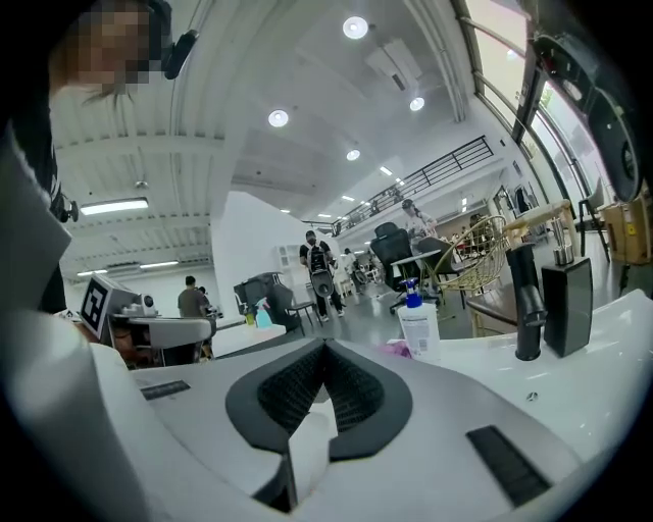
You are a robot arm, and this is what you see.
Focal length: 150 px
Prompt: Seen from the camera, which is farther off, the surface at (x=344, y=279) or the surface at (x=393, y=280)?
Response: the surface at (x=344, y=279)

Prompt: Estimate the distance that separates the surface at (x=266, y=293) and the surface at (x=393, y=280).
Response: 1.81 metres

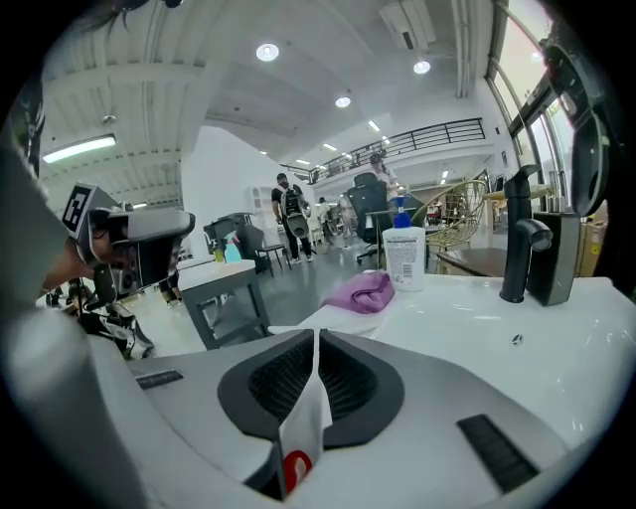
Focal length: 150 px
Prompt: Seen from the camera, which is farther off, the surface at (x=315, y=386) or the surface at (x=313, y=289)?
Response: the surface at (x=313, y=289)

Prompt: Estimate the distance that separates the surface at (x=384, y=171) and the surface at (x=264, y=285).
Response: 2.30 metres

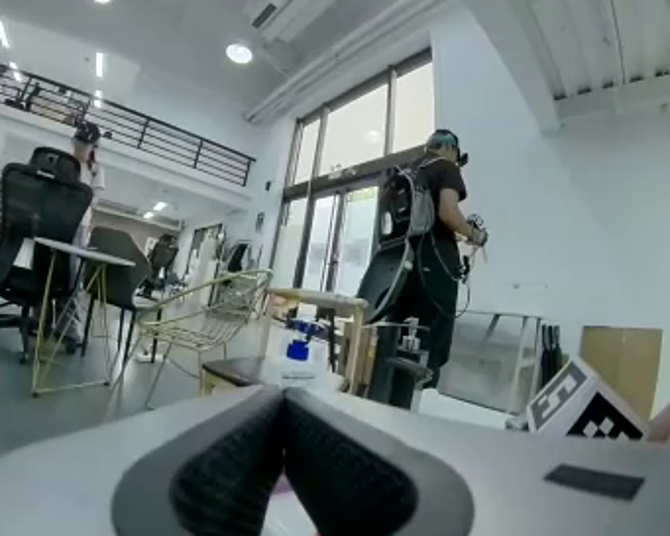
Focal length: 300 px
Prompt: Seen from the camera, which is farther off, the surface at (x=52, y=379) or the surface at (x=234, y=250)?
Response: the surface at (x=234, y=250)

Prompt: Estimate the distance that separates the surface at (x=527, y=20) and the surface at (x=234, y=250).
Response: 5.07 metres

